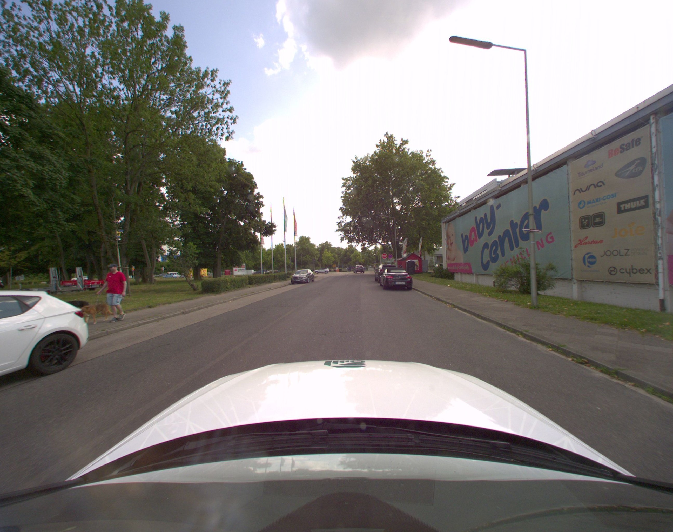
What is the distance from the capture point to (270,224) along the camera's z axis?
1339 inches

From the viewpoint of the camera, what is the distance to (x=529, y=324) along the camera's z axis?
6.09 m

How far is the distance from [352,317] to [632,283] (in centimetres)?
1218

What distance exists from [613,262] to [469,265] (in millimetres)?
14390

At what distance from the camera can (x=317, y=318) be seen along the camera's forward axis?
294 inches

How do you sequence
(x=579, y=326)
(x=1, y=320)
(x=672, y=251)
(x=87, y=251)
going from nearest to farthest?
(x=1, y=320)
(x=579, y=326)
(x=672, y=251)
(x=87, y=251)

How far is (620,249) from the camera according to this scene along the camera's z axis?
10581 mm

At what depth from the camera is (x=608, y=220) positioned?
11057 millimetres

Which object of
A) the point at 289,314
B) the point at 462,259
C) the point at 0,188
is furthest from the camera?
the point at 462,259

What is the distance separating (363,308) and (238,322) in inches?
164

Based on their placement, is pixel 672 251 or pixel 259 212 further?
pixel 259 212

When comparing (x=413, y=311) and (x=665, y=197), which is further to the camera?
(x=665, y=197)

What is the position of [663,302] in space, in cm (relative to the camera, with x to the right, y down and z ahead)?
(1178, 138, 920)

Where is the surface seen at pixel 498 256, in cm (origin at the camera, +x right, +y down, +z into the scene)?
(1238, -62, 1976)

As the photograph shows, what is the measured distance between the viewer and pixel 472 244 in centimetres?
2425

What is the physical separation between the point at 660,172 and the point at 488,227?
12.0m

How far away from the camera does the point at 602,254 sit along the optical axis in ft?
37.5

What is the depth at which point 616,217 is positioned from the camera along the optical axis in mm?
10742

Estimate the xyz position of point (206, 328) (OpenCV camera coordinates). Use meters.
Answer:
(-3.73, 1.74, 6.97)

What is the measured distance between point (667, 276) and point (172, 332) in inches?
649

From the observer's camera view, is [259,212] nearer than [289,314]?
No

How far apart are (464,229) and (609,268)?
15.6 metres

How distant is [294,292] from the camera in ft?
52.5
